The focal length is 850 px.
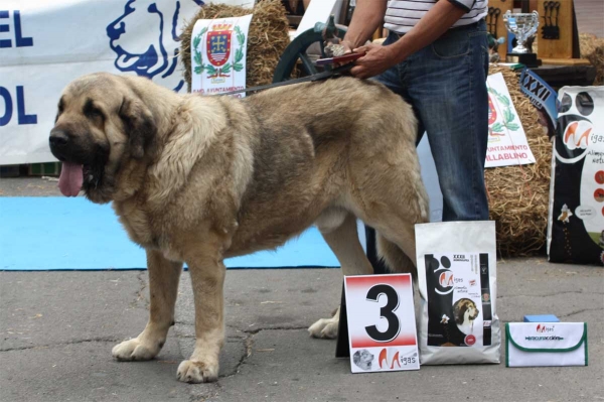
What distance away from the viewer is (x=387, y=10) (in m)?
4.46

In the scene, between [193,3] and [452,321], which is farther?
[193,3]

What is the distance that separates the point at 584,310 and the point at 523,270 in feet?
3.38

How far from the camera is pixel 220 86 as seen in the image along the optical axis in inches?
312

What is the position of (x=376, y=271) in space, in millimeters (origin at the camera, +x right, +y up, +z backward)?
(434, -408, -4902)

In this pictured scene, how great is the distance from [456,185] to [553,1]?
5015 mm

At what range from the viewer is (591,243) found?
613 centimetres

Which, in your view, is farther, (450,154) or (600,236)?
(600,236)

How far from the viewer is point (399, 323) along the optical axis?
4027 millimetres

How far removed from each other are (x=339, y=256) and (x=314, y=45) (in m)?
3.39

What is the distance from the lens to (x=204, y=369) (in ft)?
12.8

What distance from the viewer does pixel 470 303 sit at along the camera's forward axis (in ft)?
13.2

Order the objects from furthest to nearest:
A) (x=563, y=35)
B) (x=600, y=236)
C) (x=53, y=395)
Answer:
(x=563, y=35) > (x=600, y=236) > (x=53, y=395)

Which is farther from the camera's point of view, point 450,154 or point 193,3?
point 193,3

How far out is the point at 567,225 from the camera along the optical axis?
242 inches

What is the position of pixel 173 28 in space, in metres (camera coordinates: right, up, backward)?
(-1.41, 1.90, -9.32)

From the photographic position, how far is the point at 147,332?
4.26 m

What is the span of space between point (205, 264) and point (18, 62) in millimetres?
6140

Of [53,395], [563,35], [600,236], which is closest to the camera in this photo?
[53,395]

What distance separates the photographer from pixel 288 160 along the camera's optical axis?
166 inches

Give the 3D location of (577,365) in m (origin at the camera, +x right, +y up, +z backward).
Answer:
(1.32, -0.79, -4.06)

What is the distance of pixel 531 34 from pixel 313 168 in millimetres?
4476

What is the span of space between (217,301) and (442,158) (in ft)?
4.39
